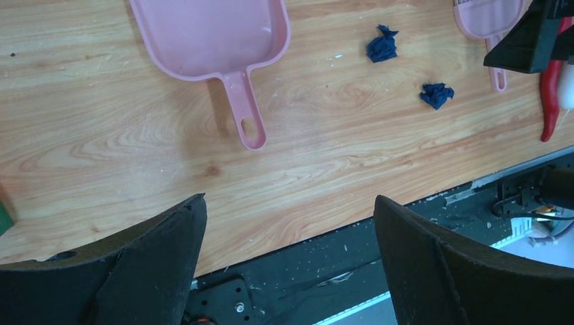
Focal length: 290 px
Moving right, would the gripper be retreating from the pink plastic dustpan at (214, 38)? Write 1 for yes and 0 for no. 1
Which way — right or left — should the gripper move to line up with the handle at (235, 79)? Left.
